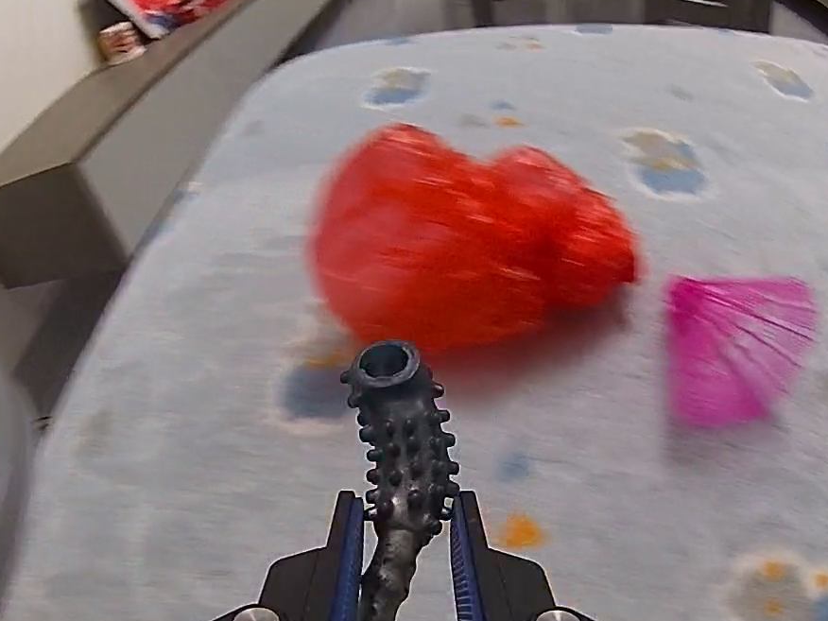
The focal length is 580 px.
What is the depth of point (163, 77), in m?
0.864
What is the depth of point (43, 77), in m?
0.906
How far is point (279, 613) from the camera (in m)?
0.079
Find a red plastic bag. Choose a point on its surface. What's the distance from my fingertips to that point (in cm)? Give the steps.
Where the fingertips would meet: at (408, 541), depth ≈ 12.9 cm
Red plastic bag: at (439, 249), depth ≈ 23.0 cm
Ahead = object depth − fingertip depth = 23.0 − 12.9 = 10.1 cm
Right of the fingertips ≈ 1.4 cm
Down from the fingertips ≈ -9.0 cm
Distance = √(ahead² + right² + down²) = √(10.1² + 1.4² + (-9.0)²) = 13.6 cm
